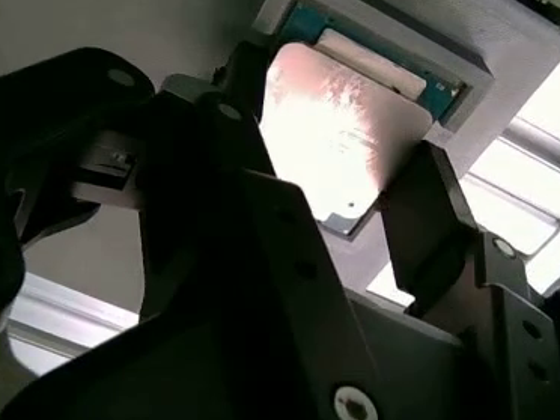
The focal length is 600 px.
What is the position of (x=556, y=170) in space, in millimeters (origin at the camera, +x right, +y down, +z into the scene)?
(83, -12, 177)

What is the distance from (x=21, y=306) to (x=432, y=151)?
0.528 feet

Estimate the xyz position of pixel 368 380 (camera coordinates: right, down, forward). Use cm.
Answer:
(1.0, 2.0, 7.2)

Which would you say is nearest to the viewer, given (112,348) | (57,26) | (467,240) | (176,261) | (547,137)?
(112,348)

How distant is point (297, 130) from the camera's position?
5.85 inches

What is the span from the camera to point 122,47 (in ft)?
0.50

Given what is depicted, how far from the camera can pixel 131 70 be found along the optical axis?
0.367 feet

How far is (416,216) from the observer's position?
14.4cm

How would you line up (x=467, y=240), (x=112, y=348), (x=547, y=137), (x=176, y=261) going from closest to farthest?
(x=112, y=348)
(x=176, y=261)
(x=467, y=240)
(x=547, y=137)

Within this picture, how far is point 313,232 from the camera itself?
9.1cm

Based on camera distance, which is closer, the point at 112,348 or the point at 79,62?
the point at 112,348

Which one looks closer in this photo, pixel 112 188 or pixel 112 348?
pixel 112 348

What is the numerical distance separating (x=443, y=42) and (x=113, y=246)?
12.0cm

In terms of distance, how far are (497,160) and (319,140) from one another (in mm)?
60

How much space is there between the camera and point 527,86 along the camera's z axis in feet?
0.50

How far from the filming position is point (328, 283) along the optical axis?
0.272 feet

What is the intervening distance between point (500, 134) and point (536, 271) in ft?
0.20

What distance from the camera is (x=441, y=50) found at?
137mm

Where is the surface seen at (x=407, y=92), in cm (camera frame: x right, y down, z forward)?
(3.1, -2.9, 14.4)

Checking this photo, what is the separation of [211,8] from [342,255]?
0.282 ft

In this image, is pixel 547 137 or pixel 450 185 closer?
pixel 450 185

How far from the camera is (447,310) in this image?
0.11m

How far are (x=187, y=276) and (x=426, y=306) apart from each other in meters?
0.05
